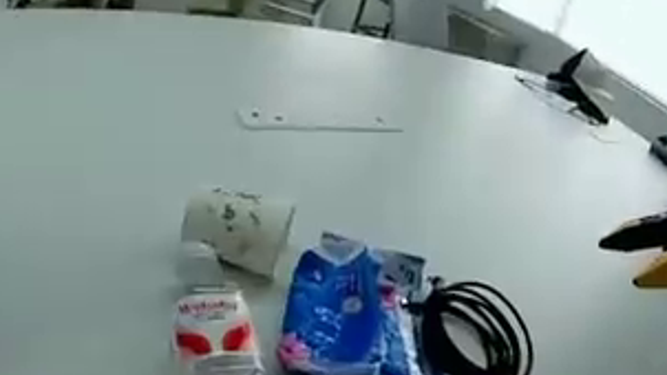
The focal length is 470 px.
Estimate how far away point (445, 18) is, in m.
1.832
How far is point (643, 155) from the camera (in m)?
1.247
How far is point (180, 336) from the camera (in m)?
0.265
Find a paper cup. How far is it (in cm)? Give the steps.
Location: (246, 228)
Endpoints: (186, 215), (286, 242)
Apparent size = √((286 − 186)² + (242 − 215)²) = 104 px
Physical size ≈ 8.3 cm
Depth = focal length × physical size ÷ apparent size = 470 × 8.3 ÷ 104 = 37.5 cm
